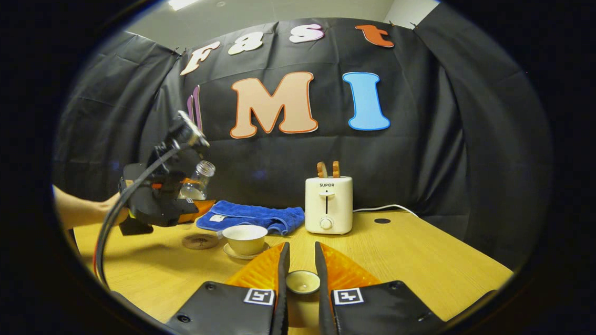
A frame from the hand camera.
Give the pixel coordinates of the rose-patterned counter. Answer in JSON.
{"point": null}
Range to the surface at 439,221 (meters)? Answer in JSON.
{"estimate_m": 0.466}
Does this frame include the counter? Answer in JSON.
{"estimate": true}
